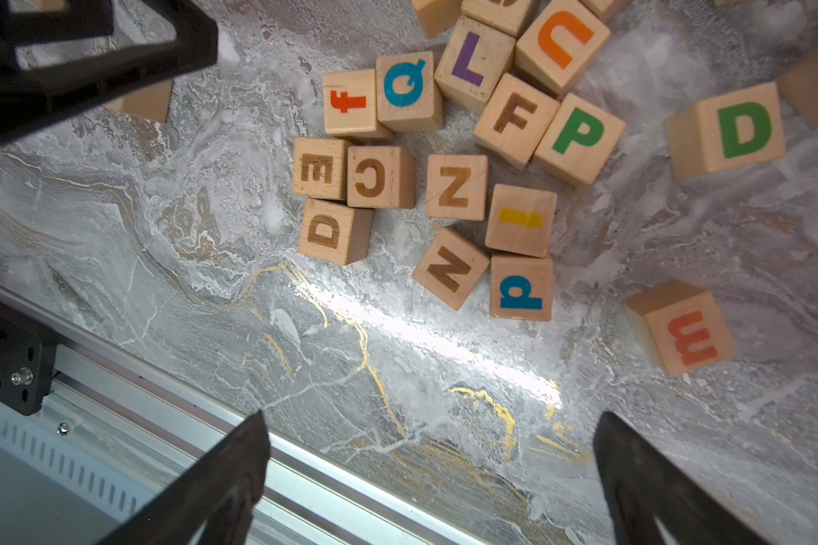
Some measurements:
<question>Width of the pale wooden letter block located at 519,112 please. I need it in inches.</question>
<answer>1.2 inches</answer>
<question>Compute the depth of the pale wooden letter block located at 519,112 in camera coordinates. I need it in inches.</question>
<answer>6.1 inches</answer>
